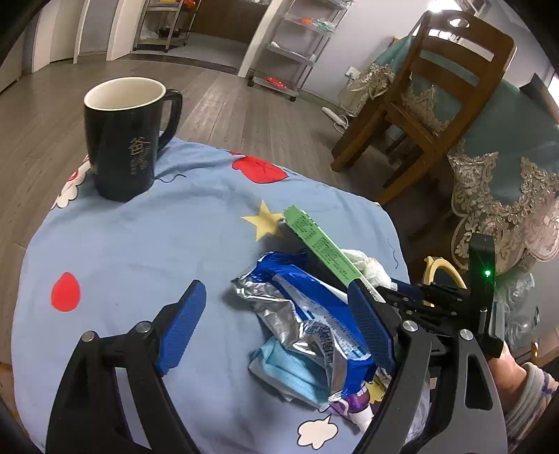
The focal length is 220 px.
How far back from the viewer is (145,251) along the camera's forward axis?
0.174 m

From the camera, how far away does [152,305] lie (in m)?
0.152

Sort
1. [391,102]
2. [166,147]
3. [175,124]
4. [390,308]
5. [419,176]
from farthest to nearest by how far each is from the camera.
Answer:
[391,102]
[419,176]
[166,147]
[175,124]
[390,308]

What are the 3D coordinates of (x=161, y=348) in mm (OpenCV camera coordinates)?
(-41, 43, 60)

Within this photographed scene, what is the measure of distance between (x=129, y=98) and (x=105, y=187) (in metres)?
0.094

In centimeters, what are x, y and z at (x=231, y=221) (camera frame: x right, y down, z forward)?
(-5.1, -0.9, 23.7)

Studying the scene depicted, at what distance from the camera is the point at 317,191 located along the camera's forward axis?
33.6 centimetres

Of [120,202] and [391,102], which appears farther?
[391,102]

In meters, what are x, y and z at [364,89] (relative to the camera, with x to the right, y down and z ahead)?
(0.373, -0.593, 0.718)

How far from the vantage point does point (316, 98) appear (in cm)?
142.5

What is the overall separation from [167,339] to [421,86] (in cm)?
86.0

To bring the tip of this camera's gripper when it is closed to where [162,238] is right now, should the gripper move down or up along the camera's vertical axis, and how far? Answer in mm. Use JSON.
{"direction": "up", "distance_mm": 26}

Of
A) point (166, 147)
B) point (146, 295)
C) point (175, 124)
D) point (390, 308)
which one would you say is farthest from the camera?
point (166, 147)

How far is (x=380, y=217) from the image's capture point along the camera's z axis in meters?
0.371

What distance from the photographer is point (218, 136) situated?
2.389 feet

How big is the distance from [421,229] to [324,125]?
0.861 meters

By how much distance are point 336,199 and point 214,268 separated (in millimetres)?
232

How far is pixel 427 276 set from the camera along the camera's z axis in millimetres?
299

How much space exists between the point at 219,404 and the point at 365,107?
1032 mm

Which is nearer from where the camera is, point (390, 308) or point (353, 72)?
point (390, 308)

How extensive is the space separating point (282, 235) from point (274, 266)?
80mm

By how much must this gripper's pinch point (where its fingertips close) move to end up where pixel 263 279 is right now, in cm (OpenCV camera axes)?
(-1.1, 0.8, 4.7)

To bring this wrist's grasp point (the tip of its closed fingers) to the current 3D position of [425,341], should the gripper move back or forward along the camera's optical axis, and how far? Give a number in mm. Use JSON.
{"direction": "back", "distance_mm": 74}

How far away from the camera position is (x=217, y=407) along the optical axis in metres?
0.123

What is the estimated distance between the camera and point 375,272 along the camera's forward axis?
9.92 inches

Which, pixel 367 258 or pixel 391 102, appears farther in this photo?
pixel 391 102

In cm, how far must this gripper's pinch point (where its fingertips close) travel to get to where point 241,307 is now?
7.7
